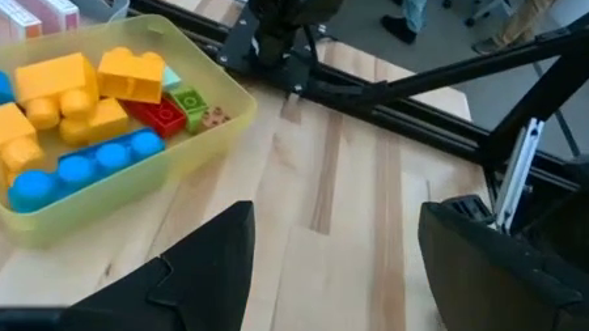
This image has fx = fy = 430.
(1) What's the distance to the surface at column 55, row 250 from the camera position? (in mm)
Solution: Depth: 360 millimeters.
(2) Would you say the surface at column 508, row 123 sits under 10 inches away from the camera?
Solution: no
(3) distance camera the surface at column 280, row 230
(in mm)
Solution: Close to 447 millimeters.
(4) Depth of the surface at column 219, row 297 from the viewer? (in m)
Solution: Somewhere near 0.075 meters.
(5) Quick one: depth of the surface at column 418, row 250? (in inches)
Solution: About 19.3 inches.
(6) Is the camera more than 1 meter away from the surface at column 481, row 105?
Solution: yes
